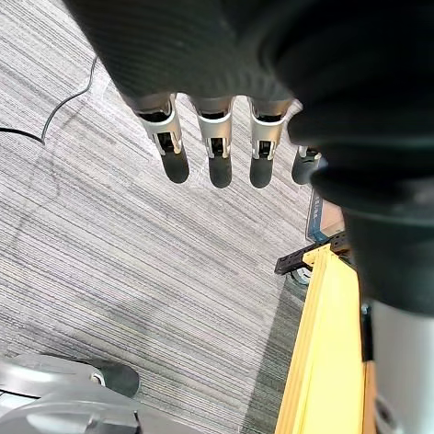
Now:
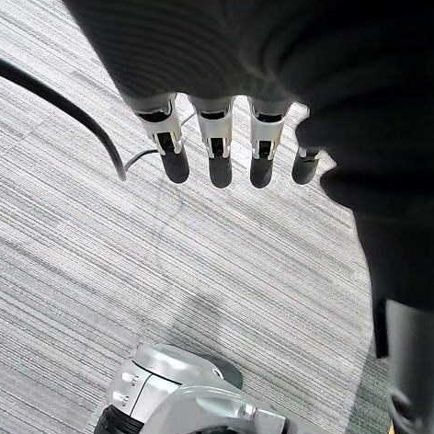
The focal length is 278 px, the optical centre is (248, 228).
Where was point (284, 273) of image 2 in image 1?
[190, 266]
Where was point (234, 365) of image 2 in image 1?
[129, 366]
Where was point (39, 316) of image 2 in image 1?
out of view
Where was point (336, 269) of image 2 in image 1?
[242, 262]
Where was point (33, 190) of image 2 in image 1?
out of view
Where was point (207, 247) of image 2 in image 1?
[102, 239]
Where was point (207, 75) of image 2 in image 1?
on the gripper
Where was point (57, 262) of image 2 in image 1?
out of view
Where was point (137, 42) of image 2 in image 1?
on the gripper
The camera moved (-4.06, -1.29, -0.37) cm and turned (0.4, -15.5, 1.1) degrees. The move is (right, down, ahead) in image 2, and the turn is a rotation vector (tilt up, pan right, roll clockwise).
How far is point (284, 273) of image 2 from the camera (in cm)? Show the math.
In image 1: (190, 266)
Lens distortion: small
With the camera's turn undone = (190, 266) rotated by (-0.4, 15.5, -1.1) degrees = (267, 268)
Shift in x = 267 - 284 = -17 px
Pixels from centre = 267 - 248 = 19 px
Depth = (focal length · move right - pixels from centre · move ahead) / shift = (278 · (-4.06) - 19 · (-0.37)) / (-17) = (-1128.68 - (-7.03)) / (-17) = -1121.65 / (-17) = 66.0 cm
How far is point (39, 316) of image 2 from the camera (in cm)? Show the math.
In image 1: out of view, so can't triangulate
Estimated depth ≈ 49.8 cm
